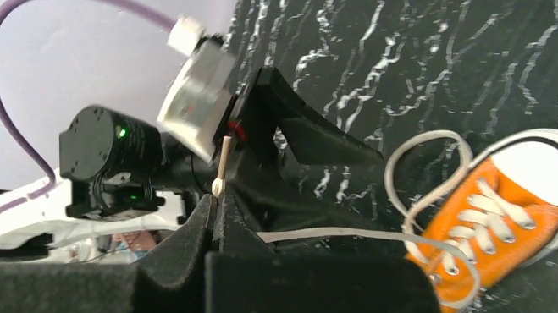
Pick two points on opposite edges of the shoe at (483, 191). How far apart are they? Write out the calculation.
True size ≈ 14.6 cm
Endpoints: (435, 131), (538, 259)
Size in pixels = √((538 − 435)² + (259 − 131)²) = 164 px
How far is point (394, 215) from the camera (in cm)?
42.4
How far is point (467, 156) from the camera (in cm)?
35.4
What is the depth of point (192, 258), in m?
0.080
